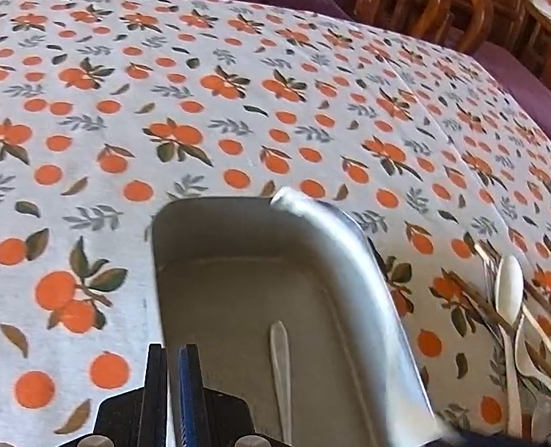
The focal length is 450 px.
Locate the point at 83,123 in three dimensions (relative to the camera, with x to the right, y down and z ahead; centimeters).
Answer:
(-15.4, -8.4, 33.9)

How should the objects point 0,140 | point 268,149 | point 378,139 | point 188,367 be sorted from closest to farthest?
point 188,367 < point 0,140 < point 268,149 < point 378,139

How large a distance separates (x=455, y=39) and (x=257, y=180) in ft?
2.68

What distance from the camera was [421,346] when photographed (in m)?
0.29

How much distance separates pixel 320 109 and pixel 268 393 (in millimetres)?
308

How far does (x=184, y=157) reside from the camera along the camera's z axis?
34.3 centimetres

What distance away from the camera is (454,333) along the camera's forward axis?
302 millimetres

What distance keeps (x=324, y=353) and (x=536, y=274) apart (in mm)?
261

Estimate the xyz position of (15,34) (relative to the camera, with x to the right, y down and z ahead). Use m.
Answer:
(-0.286, -0.227, 0.424)

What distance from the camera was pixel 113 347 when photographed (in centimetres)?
22.2

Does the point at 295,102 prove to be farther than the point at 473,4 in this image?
No

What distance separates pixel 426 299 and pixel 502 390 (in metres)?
0.09

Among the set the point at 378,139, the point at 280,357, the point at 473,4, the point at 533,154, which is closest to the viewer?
the point at 280,357

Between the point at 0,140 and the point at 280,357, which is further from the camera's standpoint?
the point at 0,140

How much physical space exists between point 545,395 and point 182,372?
0.32 m

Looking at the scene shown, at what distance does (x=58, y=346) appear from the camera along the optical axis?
211mm

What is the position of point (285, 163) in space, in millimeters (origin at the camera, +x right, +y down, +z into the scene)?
(9, -49, 372)

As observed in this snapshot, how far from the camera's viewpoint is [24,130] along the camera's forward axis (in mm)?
316

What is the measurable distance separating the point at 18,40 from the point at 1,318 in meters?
0.36

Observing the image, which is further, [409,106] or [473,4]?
[473,4]

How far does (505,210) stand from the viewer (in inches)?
17.32

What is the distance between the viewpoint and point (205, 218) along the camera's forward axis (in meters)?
0.25

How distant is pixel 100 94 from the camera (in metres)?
0.37
